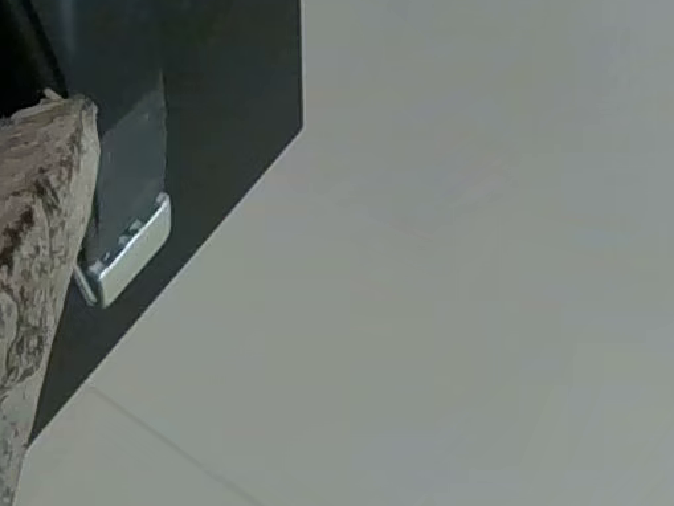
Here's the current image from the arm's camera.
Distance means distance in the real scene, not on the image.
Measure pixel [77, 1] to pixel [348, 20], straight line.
about 0.372 meters
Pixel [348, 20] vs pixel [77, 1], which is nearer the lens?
pixel [77, 1]
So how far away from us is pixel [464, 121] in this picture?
about 0.469 meters
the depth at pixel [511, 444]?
about 0.474 meters
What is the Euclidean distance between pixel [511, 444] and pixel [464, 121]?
about 0.179 meters
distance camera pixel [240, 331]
about 0.523 meters
